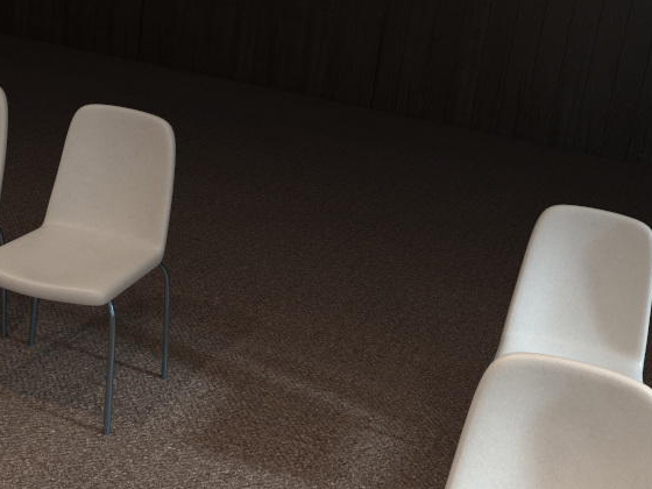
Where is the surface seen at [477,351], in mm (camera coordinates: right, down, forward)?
(621, 432, 4166)

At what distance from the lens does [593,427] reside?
1999mm

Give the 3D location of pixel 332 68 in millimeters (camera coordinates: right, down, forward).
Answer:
(53, -1475, 8466)

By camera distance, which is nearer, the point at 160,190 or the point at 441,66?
the point at 160,190

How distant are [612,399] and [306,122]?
5.86 metres

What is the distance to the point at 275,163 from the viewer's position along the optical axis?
6.45m

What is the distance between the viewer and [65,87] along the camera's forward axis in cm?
763

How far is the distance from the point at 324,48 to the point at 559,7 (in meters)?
1.97

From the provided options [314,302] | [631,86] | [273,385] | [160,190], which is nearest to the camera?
[160,190]

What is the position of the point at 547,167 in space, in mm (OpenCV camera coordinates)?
(1631, -568, 7387)

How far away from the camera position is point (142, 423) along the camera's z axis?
3.33 meters

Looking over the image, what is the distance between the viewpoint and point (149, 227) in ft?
11.3

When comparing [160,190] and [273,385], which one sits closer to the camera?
[160,190]

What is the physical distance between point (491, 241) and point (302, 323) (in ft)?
5.58

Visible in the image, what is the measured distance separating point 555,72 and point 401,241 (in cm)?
324

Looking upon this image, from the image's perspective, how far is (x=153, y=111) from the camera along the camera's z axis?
732 cm

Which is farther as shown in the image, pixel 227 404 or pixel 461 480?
pixel 227 404

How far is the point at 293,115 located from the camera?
25.6 ft

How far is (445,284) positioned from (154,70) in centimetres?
469

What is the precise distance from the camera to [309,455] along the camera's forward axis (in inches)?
129

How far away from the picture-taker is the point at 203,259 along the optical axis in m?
4.74

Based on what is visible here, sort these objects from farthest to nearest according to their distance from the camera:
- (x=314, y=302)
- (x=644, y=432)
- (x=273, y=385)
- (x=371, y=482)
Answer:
(x=314, y=302), (x=273, y=385), (x=371, y=482), (x=644, y=432)

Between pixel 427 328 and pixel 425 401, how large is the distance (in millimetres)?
646
